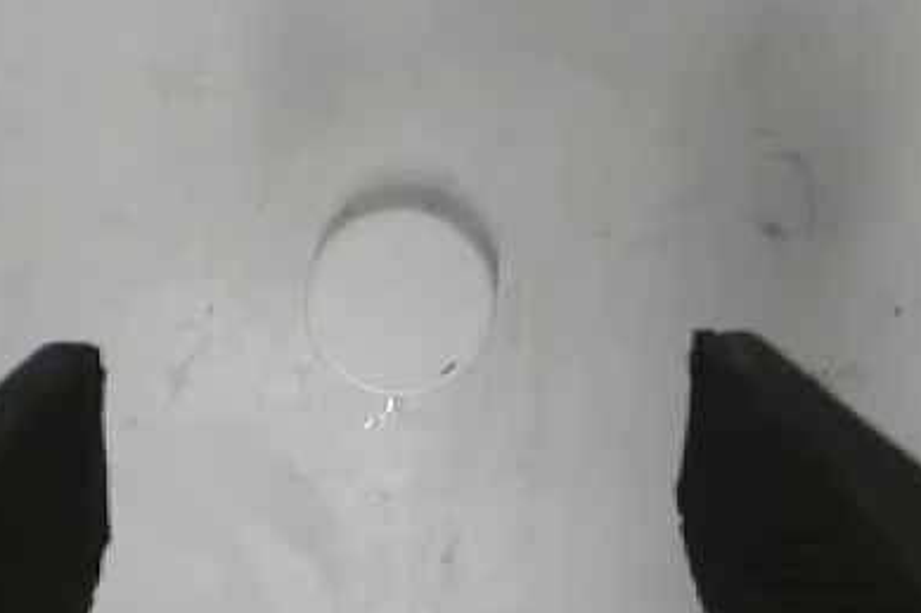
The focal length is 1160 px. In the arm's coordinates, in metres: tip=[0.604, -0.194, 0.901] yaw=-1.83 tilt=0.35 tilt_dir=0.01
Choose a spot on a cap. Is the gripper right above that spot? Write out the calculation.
Cap: pixel (401, 301)
Spot straight below the gripper: (439, 254)
Offset right in the image ≈ -0.008 m
Offset up in the image ≈ -0.009 m
Image right, in the arm's axes = (cos(yaw), sin(yaw)) = (cos(-1.83), sin(-1.83)) = (-0.256, -0.967)
Image up, in the arm's axes = (-sin(yaw), cos(yaw)) = (0.967, -0.256)
Move = offset right × image right + offset up × image up = -0.008 × (-0.256, -0.967) + (-0.009) × (0.967, -0.256) = (-0.007, 0.010) m
New position = tip + move = (0.604, -0.194) + (-0.007, 0.010) = (0.597, -0.184) m
Length of the move = √((-0.007)² + 0.010²) = 0.012 m
Lined up (within 0.02 m)? 0.012 < 0.02, so yes
